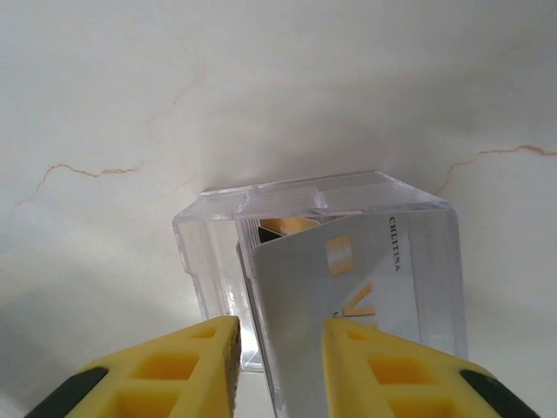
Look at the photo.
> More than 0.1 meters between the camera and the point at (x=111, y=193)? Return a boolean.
True
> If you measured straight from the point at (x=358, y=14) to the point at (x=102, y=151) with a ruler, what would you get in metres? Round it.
0.16
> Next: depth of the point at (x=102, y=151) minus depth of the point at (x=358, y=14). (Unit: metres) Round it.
0.07
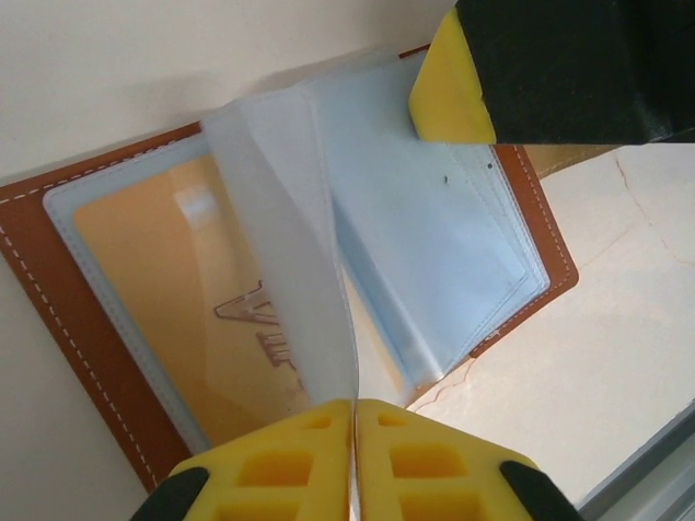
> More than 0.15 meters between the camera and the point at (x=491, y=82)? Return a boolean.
False
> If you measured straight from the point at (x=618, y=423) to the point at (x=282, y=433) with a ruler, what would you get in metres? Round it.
0.17
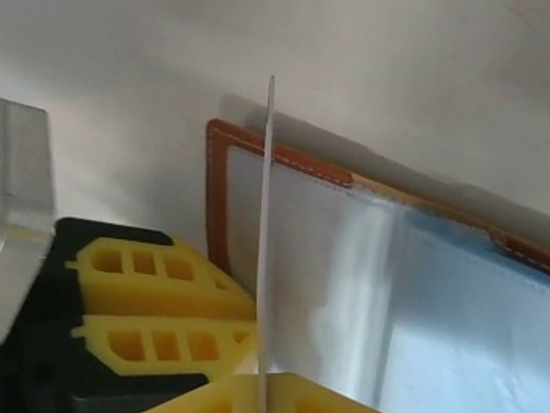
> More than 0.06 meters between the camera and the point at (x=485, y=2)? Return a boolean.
True
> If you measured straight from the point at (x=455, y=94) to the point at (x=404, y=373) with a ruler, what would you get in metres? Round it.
0.07
